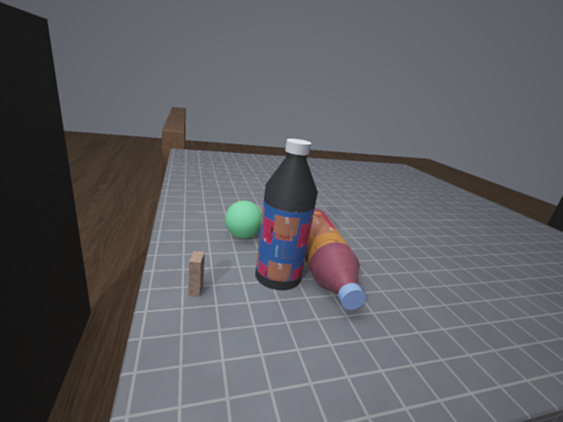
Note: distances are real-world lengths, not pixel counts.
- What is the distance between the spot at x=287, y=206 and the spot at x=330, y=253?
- About 0.093 m.
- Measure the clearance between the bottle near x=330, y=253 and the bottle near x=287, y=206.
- About 0.005 m.
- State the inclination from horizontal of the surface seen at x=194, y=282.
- About 90 deg.
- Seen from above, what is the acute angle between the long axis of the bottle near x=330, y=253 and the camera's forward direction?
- About 13 deg.
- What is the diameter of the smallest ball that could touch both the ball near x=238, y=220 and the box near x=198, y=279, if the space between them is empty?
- About 0.120 m.
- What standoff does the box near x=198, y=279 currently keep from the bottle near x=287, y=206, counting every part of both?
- About 0.074 m.
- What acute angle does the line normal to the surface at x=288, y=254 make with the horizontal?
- About 0 deg.
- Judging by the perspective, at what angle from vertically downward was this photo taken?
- About 67 deg.
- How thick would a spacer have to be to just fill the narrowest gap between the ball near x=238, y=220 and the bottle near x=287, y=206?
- About 0.059 m.
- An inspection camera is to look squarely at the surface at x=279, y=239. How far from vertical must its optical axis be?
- About 90 deg.
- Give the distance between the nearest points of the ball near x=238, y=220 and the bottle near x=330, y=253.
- About 0.054 m.
